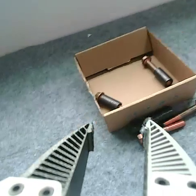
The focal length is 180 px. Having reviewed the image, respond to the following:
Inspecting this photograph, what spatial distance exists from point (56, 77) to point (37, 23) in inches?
6.08

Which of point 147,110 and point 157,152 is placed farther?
point 147,110

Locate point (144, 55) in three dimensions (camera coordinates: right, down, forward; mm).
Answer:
(95, -87, 374)

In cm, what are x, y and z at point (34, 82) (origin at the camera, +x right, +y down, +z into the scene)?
(-13.5, -3.3, 39.8)

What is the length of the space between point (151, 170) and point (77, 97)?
27.4 cm

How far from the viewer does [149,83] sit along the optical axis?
331 mm

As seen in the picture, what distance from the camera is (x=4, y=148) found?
0.313m

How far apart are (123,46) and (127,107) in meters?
0.151

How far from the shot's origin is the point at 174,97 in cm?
27.5

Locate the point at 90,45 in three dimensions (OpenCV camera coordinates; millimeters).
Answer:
(-18, -126, 439)

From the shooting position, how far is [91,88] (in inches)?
13.82

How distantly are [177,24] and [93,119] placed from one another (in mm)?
297

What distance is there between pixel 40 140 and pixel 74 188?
237 millimetres

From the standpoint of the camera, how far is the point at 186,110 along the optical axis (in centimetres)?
27.3

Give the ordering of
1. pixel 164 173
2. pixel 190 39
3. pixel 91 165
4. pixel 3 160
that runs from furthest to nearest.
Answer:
pixel 190 39, pixel 3 160, pixel 91 165, pixel 164 173

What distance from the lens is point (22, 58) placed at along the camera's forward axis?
463 millimetres

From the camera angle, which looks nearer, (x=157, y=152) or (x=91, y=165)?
(x=157, y=152)

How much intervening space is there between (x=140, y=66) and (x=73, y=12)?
0.722 feet

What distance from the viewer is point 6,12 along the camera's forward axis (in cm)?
41.4

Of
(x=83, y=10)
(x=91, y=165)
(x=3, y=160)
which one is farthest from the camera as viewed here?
(x=83, y=10)

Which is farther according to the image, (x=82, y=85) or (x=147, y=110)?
(x=82, y=85)

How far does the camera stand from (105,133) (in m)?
0.290

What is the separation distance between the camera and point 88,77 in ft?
1.220
